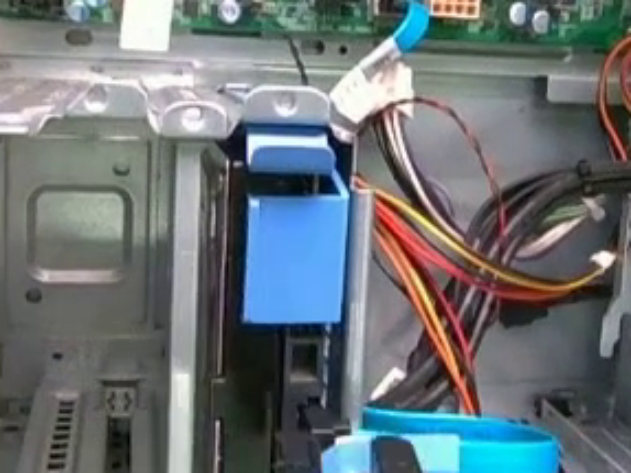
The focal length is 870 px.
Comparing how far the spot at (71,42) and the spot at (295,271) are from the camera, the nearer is the spot at (295,271).
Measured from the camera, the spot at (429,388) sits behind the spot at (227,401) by 99 millimetres.
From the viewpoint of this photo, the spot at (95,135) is 310 millimetres away.
